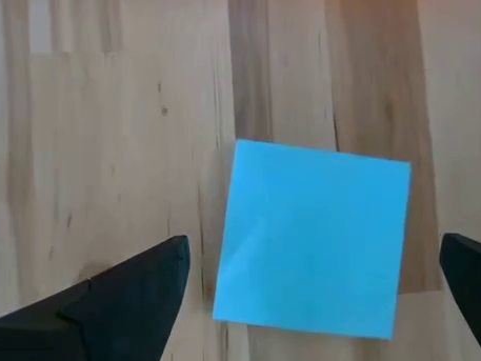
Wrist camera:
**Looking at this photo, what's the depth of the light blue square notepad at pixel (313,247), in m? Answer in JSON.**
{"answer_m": 0.138}

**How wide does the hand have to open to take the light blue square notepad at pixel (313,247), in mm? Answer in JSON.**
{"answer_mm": 75}

